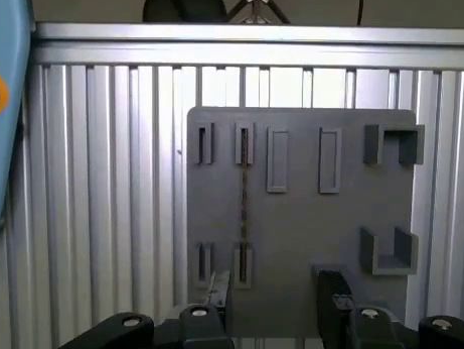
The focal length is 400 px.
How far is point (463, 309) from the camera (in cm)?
38.1
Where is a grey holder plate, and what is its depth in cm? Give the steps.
Pixel: (330, 170)
Edges: (305, 110), (305, 336)
Apparent size = 336 - 110 = 226 px
Real size ~ 21.3 cm
Distance = focal length * real size / apparent size = 400 * 21.3 / 226 = 37.7 cm
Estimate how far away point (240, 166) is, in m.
0.359
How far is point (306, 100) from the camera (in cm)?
36.3
